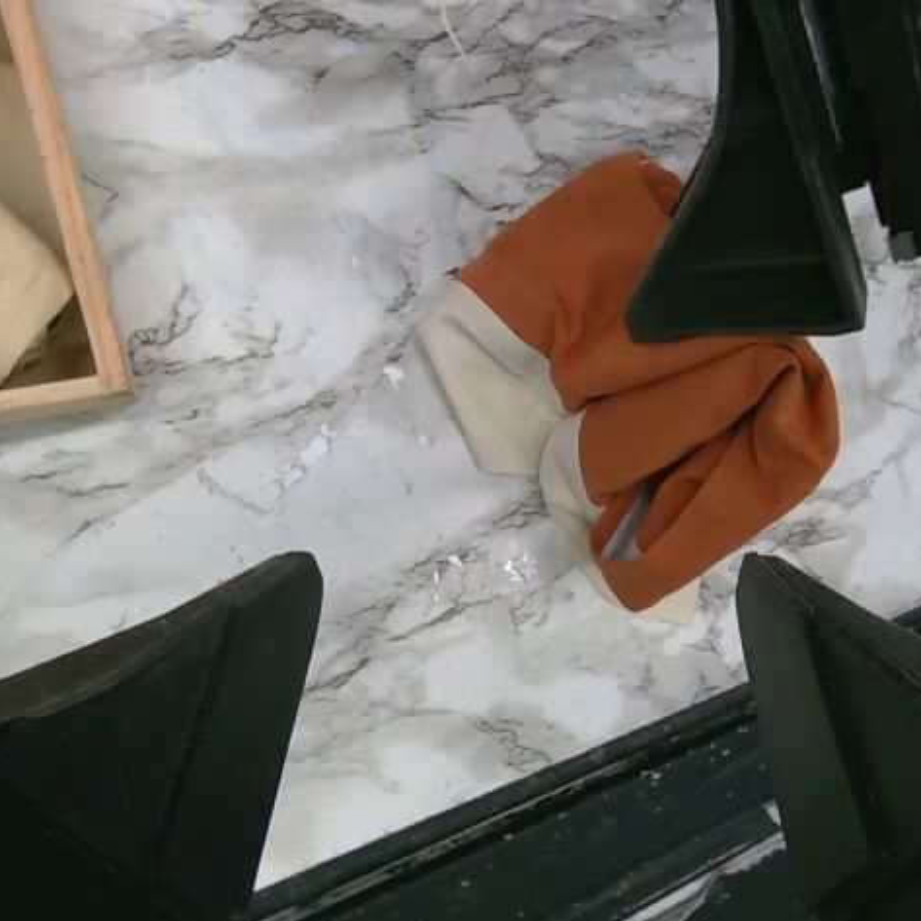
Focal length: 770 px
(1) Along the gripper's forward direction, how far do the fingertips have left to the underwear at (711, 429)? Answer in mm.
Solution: It's 96mm.
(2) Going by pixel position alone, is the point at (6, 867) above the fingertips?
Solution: No.
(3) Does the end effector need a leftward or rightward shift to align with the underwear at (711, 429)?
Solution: Looks like right.
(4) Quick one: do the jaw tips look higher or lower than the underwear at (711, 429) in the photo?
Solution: The jaw tips are lower in the photo.
